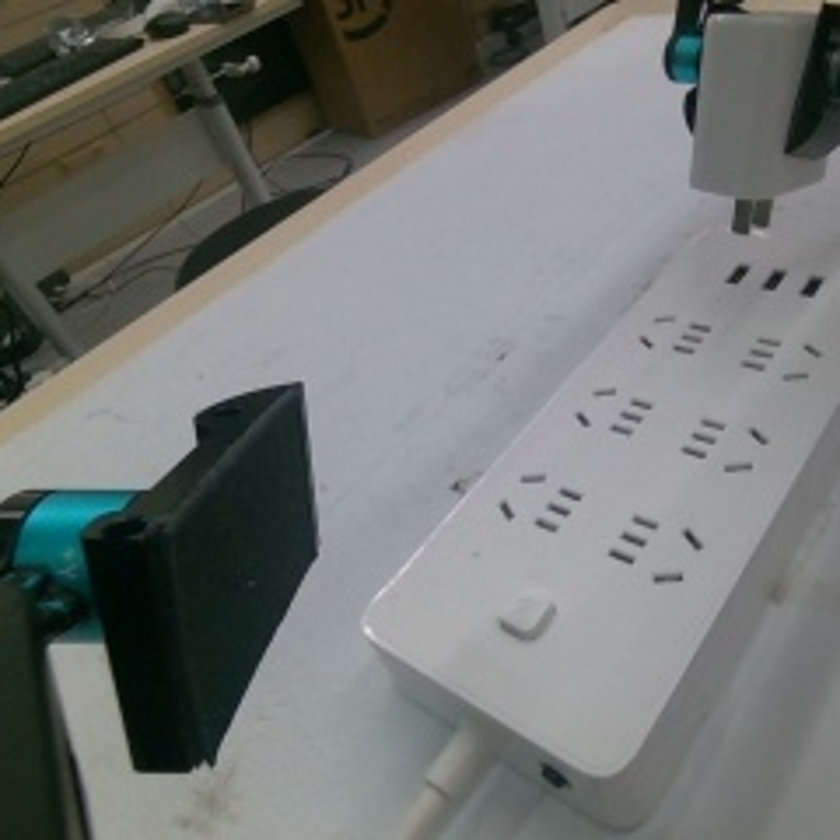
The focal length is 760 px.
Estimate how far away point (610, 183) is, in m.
0.43
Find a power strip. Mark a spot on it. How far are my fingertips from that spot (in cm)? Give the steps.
Where the fingertips would meet: at (590, 470), depth ≈ 11.4 cm
Power strip: at (565, 617), depth ≈ 19.4 cm
Ahead = object depth − fingertip depth = 19.4 − 11.4 = 8.0 cm
Right of the fingertips ≈ 0.0 cm
Down from the fingertips ≈ 4.3 cm
Straight-line distance = √(ahead² + right² + down²) = √(8.0² + 0.0² + 4.3²) = 9.1 cm
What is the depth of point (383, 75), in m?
2.54
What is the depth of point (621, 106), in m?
0.52
